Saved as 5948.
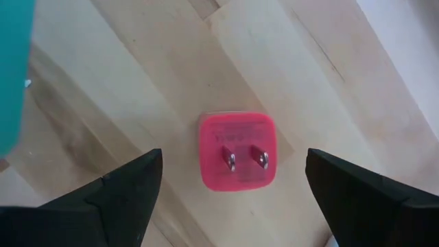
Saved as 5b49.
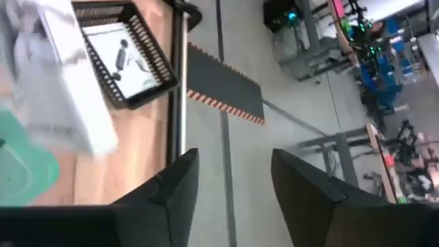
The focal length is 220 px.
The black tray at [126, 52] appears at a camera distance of 35 centimetres.
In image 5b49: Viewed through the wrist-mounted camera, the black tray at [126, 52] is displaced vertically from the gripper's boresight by 3 centimetres up.
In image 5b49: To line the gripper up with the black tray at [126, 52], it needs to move 16 centimetres left.
